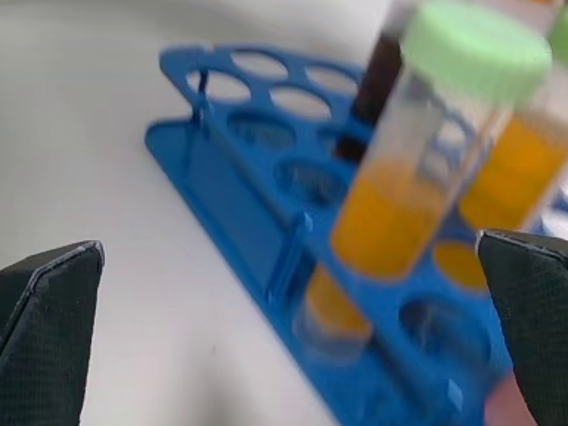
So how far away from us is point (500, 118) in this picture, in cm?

roughly 14.9 cm

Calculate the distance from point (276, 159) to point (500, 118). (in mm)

roughly 85 mm

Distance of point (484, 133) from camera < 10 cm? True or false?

false

